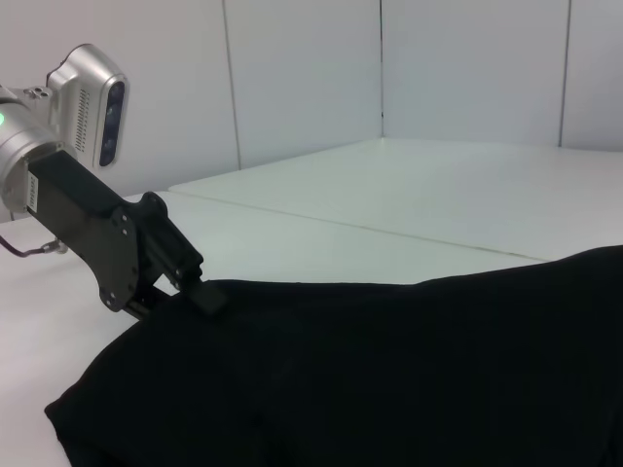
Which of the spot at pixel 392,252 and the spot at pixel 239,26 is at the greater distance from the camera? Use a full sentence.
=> Between the spot at pixel 392,252 and the spot at pixel 239,26, the object deeper in the scene is the spot at pixel 239,26.
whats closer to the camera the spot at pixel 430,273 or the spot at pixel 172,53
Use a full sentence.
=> When the spot at pixel 430,273 and the spot at pixel 172,53 are compared by distance to the camera, the closer is the spot at pixel 430,273.
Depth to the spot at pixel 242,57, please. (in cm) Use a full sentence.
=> The spot at pixel 242,57 sits 110.2 centimeters from the camera.
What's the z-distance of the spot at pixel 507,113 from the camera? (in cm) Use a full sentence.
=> The distance between the lens and the spot at pixel 507,113 is 116.2 centimeters.
